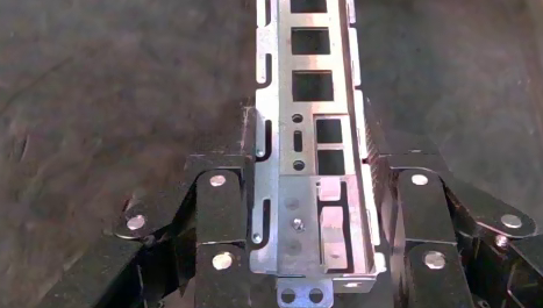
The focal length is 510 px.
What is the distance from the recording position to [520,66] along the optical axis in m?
0.281

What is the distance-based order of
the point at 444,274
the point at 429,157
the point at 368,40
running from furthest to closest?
the point at 368,40 > the point at 429,157 > the point at 444,274

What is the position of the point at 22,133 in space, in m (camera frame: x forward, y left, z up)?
(0.144, 0.071, 0.006)

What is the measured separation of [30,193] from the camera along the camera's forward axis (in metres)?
0.142

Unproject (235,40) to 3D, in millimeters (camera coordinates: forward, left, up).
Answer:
(187, 13, 43)

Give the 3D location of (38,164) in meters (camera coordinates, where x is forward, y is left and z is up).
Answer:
(0.145, 0.066, -0.003)

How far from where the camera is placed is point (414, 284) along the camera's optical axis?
0.299 ft

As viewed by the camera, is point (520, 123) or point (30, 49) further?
point (520, 123)

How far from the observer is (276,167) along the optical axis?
0.148 metres

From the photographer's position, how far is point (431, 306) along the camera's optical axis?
8.7 centimetres

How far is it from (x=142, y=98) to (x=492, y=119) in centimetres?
18.2

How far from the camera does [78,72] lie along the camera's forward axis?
15.5 centimetres

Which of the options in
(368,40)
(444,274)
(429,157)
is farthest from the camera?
(368,40)

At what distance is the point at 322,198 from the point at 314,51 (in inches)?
1.93

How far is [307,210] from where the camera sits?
0.471 ft

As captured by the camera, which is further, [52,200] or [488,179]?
[488,179]

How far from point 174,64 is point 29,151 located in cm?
5.4

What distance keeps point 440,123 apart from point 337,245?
120 mm

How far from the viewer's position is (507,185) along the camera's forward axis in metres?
0.253

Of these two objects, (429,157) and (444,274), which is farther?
(429,157)

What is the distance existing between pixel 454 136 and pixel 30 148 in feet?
0.597

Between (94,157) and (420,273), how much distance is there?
10.2 centimetres

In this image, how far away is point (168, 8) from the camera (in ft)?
0.572
